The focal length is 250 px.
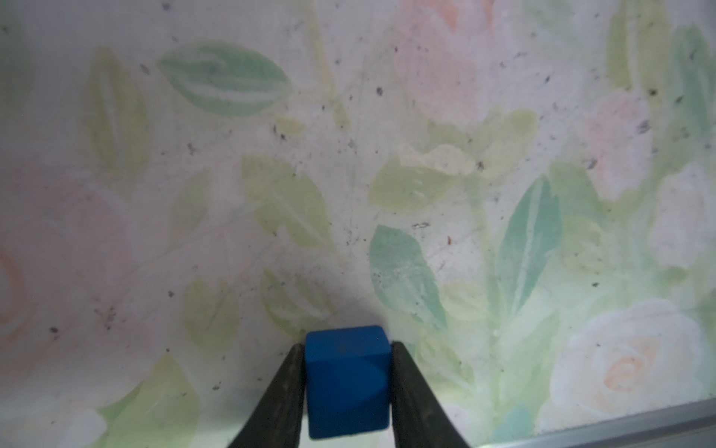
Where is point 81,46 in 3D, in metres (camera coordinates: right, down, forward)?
(-0.076, -0.045, 0.071)

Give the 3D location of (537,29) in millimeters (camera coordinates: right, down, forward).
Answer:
(66, -60, 87)

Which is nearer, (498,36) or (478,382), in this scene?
(498,36)

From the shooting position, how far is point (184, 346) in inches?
3.56

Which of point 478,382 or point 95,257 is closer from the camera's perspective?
point 95,257

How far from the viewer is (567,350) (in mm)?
115

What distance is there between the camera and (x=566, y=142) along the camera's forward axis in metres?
0.096

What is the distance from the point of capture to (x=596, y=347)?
0.385 feet

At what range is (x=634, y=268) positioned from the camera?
112 mm

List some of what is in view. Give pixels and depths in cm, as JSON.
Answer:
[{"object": "dark blue cube", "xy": [345, 387], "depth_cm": 8.5}]

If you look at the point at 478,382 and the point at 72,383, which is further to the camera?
the point at 478,382

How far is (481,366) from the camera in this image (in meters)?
0.110

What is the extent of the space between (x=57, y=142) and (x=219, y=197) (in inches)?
1.84

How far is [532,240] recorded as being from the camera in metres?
0.102

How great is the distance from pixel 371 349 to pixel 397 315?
0.061ft

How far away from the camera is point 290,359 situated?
0.271 feet

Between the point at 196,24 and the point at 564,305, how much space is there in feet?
0.554

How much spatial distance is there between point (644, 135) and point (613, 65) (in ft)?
0.100
